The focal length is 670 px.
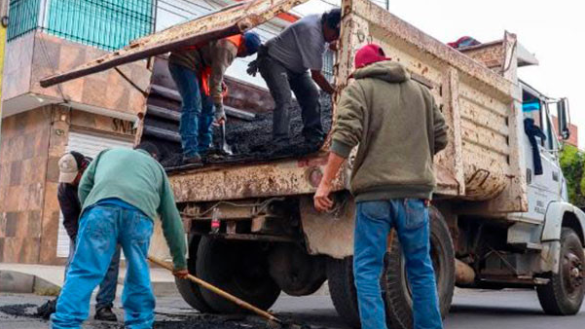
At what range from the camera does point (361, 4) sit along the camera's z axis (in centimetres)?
494

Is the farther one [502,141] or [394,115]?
[502,141]

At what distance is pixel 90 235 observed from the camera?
3.89 m

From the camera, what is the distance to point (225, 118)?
21.6 ft

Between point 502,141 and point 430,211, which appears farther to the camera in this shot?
point 502,141

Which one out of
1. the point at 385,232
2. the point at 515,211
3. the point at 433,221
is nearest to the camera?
the point at 385,232

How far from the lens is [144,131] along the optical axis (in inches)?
250

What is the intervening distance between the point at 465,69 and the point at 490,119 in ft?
2.24

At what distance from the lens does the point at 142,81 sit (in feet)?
43.0

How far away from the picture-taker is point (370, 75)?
3.82 meters

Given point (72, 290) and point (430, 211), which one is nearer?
point (72, 290)

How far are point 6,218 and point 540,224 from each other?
999 cm

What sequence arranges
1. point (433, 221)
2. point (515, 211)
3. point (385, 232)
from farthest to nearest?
1. point (515, 211)
2. point (433, 221)
3. point (385, 232)

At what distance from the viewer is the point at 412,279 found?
12.2 ft

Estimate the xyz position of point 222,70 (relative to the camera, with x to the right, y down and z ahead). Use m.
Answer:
(-0.63, -0.85, 6.12)

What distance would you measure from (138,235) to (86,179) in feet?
1.68

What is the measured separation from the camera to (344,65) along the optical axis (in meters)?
4.82

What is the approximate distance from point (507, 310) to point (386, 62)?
5934 mm

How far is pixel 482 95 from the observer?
20.9 ft

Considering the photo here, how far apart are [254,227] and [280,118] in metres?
1.21

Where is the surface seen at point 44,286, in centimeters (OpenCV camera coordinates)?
(-326, 161, 898)

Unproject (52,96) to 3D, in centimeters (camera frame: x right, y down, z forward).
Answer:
(-420, -118, 1191)

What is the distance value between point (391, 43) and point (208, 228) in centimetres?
216
